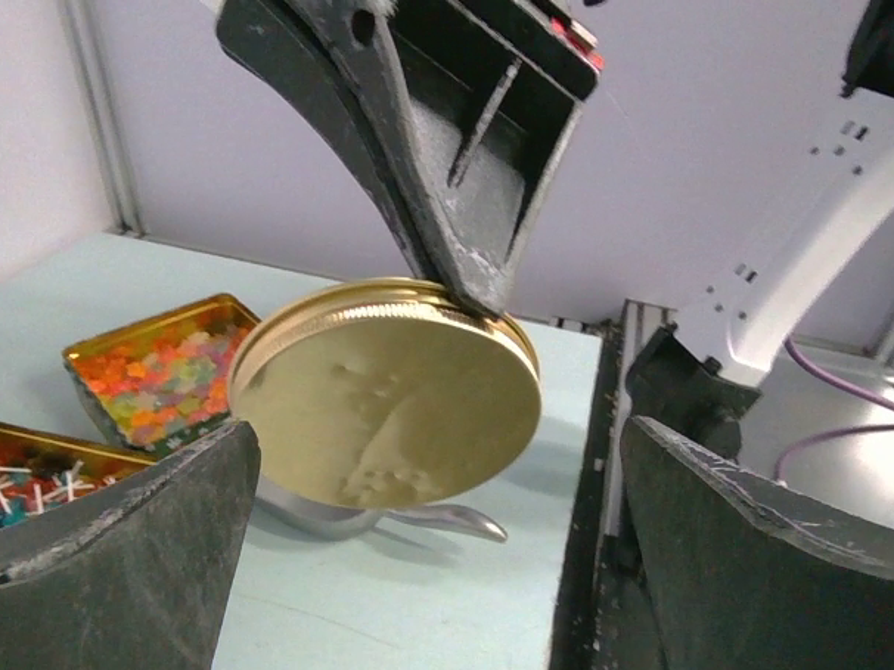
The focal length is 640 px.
If the metal scoop at column 332, row 523 were perfectly sharp in this shot, would any blur on the gold lid at column 385, row 384 come from it being behind the focus or in front of the focus? in front of the focus
Taking the top-left corner as the origin, which would have the minimum y pixel coordinate, the metal scoop at column 332, row 523 or the gold lid at column 385, row 384? the gold lid
If this image were a map with north pointing down, which of the metal scoop at column 332, row 523 or the gold lid at column 385, row 384 would lie further north? the metal scoop
At a constant speed, which of the metal scoop at column 332, row 523 or the gold lid at column 385, row 384 would the camera reach sooner if heading straight for it? the gold lid
